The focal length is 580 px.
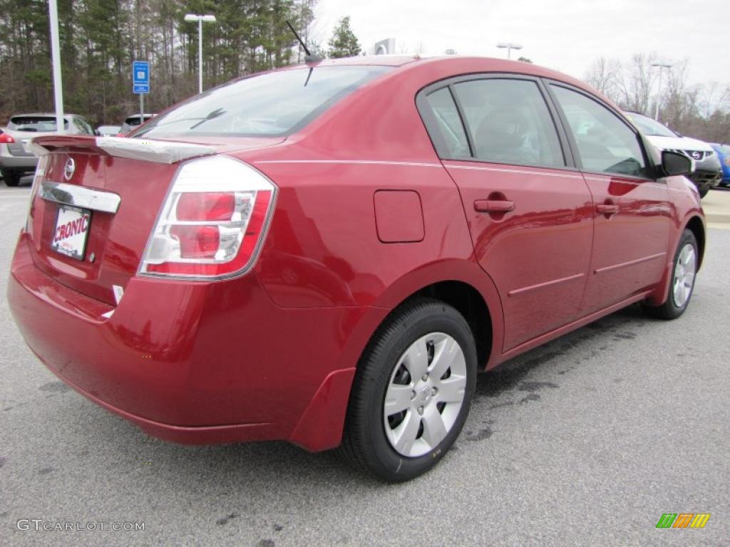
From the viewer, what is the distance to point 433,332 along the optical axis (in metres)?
2.13

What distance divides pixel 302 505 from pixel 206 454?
1.75 feet

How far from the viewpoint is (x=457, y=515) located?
6.53 ft

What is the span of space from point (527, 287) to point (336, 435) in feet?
3.78

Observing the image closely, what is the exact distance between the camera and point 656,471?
2.28 m

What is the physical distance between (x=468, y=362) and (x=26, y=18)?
42843mm

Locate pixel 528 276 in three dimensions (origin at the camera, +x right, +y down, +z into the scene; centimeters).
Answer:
(73, 1, 258)

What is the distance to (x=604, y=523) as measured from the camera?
1957 millimetres

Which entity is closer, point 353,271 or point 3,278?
point 353,271

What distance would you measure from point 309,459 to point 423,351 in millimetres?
666

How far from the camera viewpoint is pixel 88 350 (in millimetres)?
1782

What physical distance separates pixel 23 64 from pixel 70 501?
4374 centimetres

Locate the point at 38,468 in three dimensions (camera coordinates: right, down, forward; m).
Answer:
(-1.25, 0.74, 2.21)

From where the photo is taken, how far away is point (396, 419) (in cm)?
212

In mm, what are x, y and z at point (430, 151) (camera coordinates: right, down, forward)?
(245, -459, 2182)

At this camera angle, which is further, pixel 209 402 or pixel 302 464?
pixel 302 464

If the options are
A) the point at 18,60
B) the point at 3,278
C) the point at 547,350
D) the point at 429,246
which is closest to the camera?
the point at 429,246

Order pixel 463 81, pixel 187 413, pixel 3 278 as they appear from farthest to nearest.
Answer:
pixel 3 278
pixel 463 81
pixel 187 413

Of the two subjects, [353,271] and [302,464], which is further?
[302,464]

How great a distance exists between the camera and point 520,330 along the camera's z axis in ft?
8.70

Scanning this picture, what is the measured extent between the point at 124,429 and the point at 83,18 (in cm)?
4289

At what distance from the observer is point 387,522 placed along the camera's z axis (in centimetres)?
194

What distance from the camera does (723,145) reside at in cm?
1586
